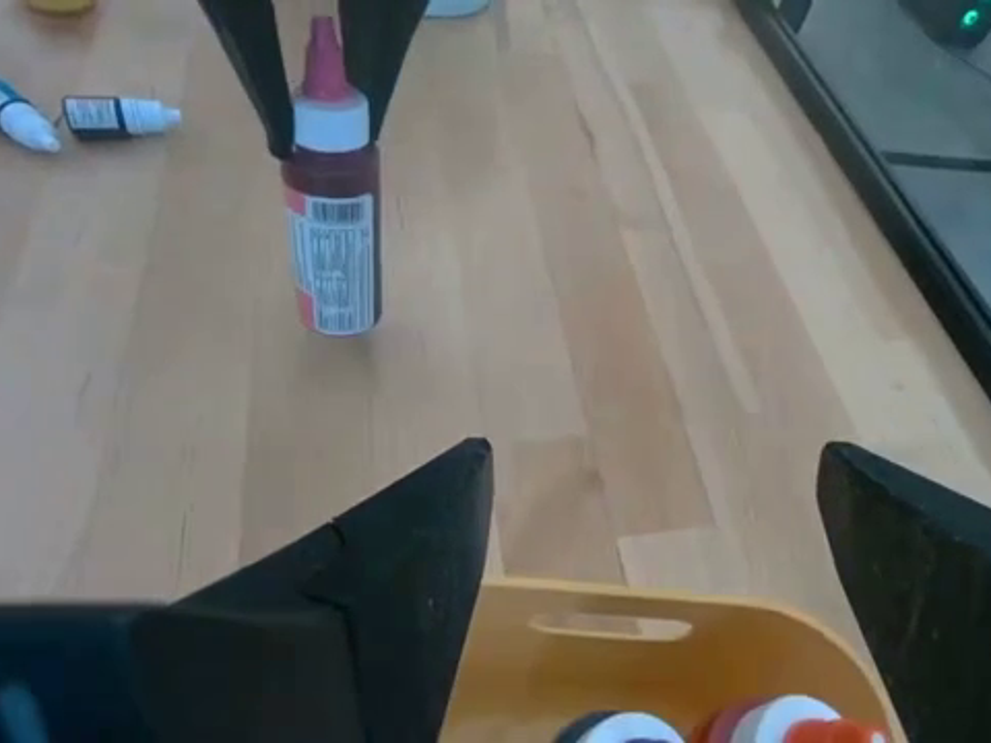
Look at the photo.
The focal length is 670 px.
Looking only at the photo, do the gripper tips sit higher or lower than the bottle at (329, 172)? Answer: lower
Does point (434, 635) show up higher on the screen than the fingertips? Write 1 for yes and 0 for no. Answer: 0
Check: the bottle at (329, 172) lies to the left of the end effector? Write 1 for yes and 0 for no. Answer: 1
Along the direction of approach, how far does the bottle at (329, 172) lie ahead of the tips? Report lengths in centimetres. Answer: 15.0
